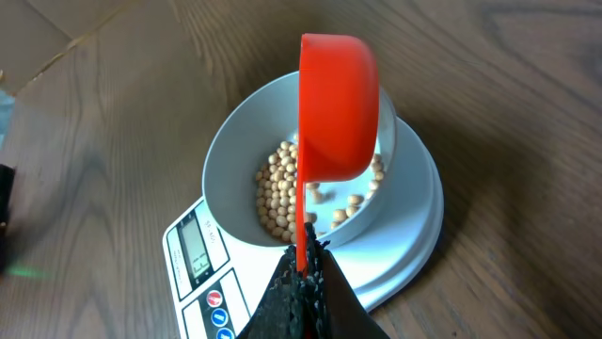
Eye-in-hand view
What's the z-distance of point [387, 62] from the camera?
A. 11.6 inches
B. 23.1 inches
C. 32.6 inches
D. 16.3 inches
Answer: A
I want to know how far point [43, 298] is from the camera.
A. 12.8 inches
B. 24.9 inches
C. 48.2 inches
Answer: A
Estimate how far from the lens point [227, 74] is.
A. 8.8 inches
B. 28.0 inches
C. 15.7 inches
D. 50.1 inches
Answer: C
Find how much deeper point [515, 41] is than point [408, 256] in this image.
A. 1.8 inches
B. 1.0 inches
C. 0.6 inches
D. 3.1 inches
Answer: D
